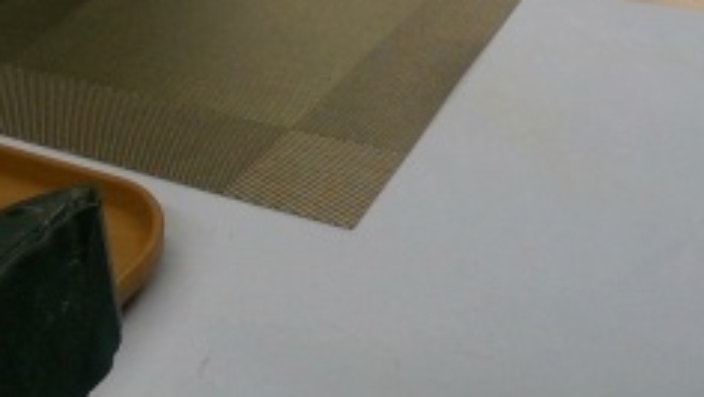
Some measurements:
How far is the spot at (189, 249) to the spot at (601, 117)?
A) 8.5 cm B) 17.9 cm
B
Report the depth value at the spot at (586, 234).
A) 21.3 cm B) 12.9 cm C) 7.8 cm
A
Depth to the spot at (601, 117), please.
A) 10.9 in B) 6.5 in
A
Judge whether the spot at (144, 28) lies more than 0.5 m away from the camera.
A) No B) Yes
A
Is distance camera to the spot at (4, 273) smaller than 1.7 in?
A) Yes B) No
B
